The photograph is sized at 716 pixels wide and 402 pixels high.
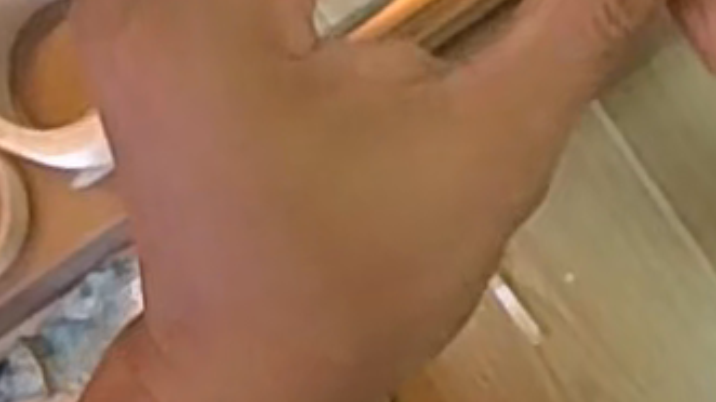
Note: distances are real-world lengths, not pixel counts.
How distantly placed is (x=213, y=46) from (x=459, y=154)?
4.9cm

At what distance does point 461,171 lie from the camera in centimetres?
26.7

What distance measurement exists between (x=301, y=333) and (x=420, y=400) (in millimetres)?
568

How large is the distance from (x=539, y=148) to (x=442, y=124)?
1.9cm

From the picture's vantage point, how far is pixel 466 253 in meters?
0.275

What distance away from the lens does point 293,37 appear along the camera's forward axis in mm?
248

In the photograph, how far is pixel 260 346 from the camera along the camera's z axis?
0.921 ft

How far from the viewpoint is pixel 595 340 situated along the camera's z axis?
2.699 ft

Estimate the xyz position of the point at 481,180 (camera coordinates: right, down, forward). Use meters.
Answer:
(0.022, -0.004, 0.268)

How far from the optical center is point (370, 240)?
269 mm

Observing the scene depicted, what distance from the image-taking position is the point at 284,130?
0.837 feet

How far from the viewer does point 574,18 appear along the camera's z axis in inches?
10.26

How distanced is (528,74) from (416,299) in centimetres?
4.7

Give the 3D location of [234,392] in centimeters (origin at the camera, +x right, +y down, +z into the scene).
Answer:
(-2.3, 3.6, 28.7)

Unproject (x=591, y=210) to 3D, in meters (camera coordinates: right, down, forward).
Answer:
(0.127, 0.005, 0.817)

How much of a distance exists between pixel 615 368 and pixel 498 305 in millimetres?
72

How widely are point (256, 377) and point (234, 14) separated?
7.5 cm

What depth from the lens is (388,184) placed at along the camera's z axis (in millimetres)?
265
